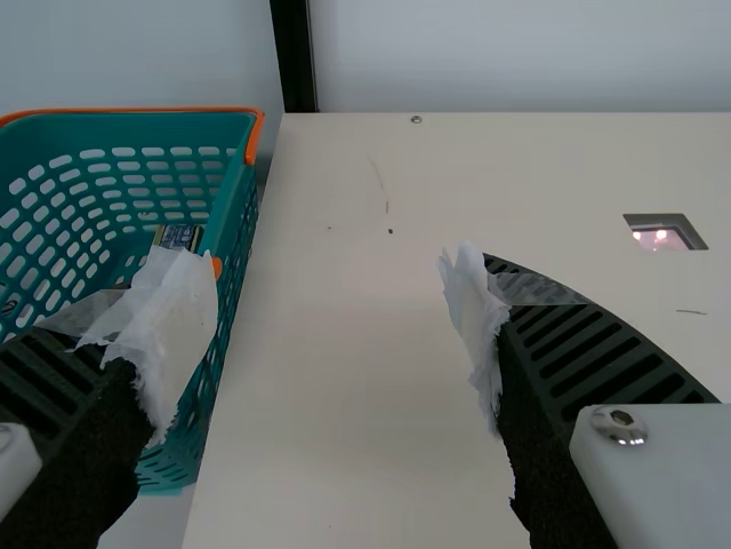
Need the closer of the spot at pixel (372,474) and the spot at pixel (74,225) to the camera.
The spot at pixel (372,474), by the look of it.
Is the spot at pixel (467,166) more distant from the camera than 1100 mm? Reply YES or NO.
NO
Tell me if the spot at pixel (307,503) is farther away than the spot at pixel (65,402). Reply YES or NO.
YES
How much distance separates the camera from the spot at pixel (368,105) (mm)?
596 mm from the camera.
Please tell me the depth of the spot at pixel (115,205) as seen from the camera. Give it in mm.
About 562 mm.
